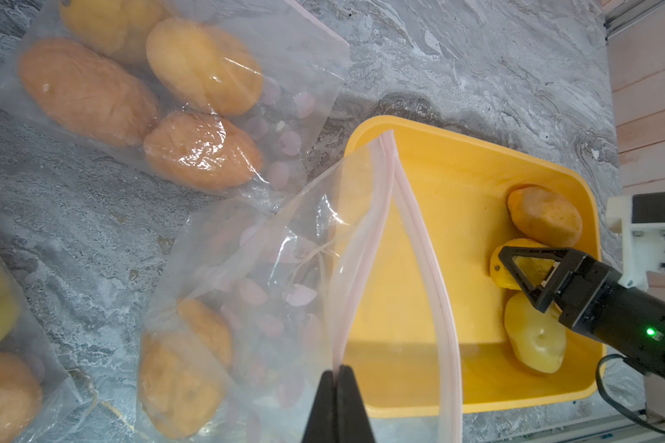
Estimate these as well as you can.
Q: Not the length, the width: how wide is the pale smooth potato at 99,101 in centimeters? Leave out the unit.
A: 5.6
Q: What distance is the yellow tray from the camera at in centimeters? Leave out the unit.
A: 36.7
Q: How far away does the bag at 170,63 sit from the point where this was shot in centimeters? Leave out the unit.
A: 20.4
